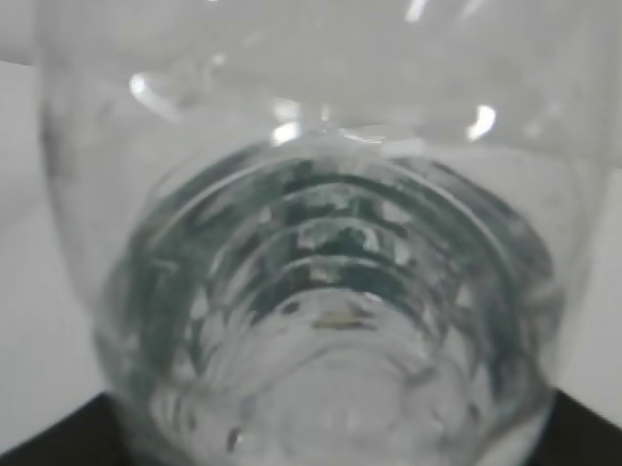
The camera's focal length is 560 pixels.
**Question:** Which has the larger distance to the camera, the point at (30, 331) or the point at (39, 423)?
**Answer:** point at (30, 331)

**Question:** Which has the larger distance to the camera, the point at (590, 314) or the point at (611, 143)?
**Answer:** point at (611, 143)

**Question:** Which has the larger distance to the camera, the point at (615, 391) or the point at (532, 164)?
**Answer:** point at (532, 164)

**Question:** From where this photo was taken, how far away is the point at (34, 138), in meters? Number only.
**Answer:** 0.492

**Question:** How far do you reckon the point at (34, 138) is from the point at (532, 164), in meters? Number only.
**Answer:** 0.428

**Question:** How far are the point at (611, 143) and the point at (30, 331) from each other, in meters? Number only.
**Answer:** 0.470

